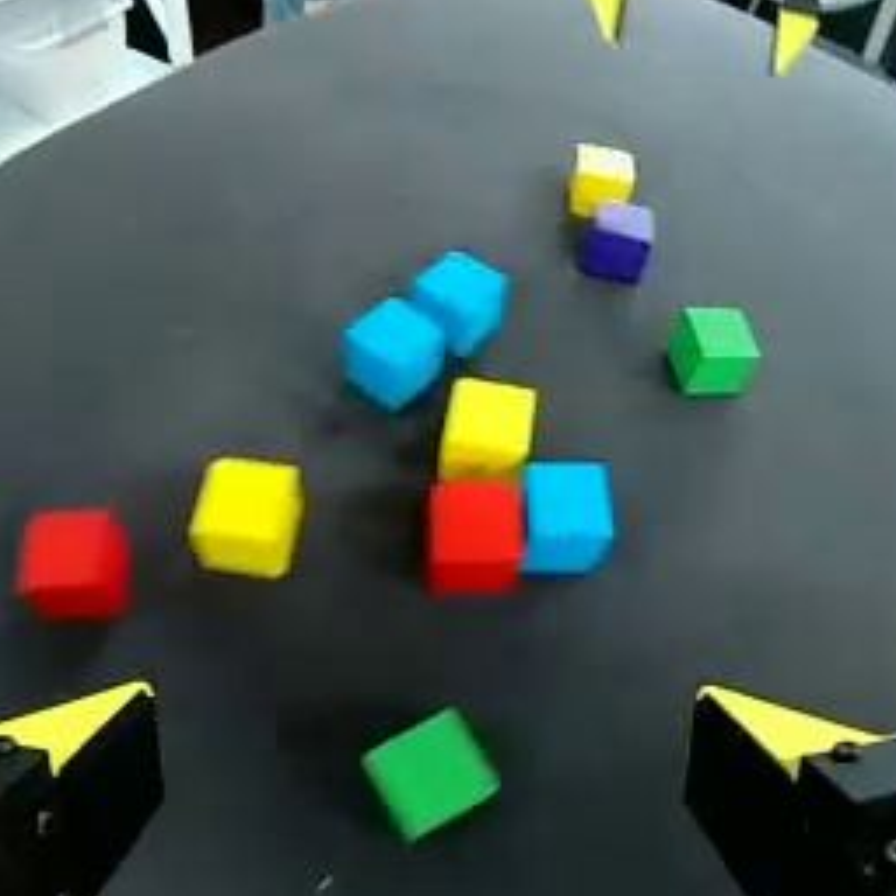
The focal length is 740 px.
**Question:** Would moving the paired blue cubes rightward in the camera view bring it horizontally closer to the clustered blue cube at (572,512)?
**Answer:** Yes.

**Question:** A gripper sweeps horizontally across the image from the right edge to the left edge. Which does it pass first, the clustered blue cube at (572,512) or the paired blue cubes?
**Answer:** The clustered blue cube.

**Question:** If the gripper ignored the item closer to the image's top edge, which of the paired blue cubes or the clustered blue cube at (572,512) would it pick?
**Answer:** The clustered blue cube.

